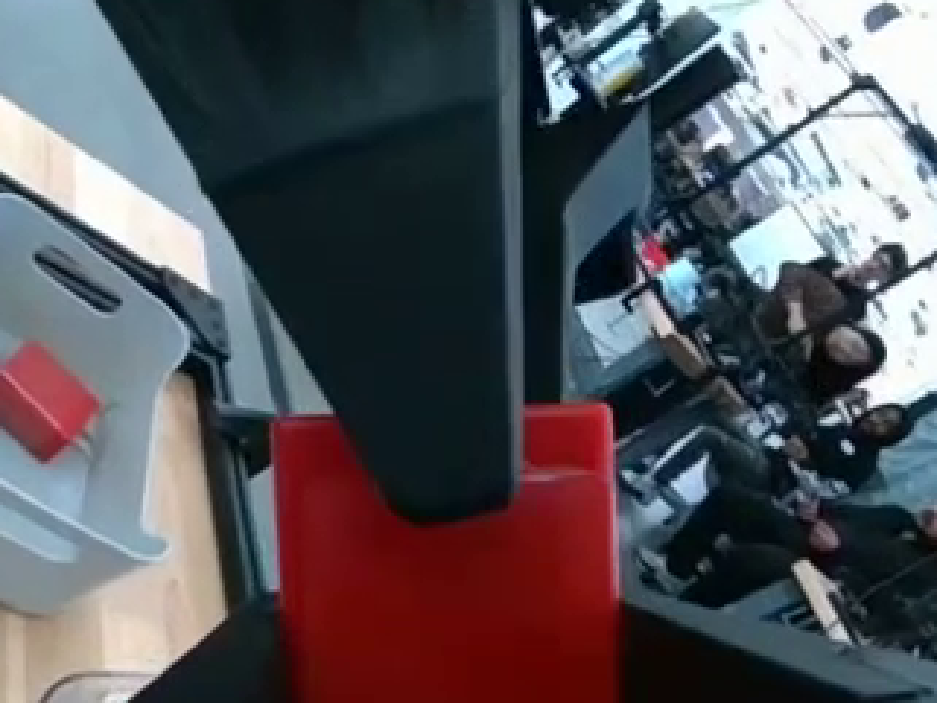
Can the hand, opened 9.2 cm, get around the red block located at (33, 395)? Yes or no?
Yes.
Give me the depth of the red block located at (33, 395).
52.1 cm.
